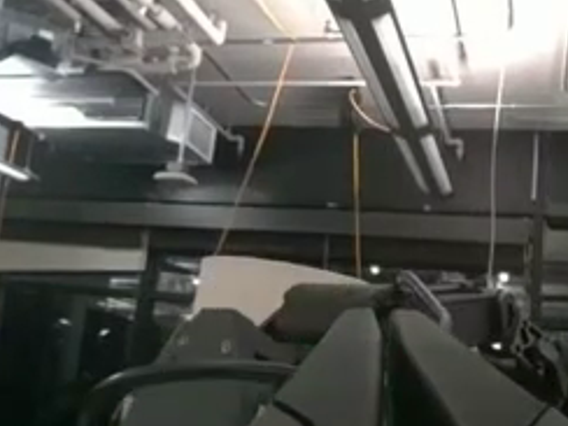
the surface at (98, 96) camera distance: 4.59 m
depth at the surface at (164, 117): 4.58 m
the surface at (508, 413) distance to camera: 0.07 m
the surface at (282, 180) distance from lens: 4.99 m
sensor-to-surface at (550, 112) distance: 4.36 m
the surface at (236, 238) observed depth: 4.96 m
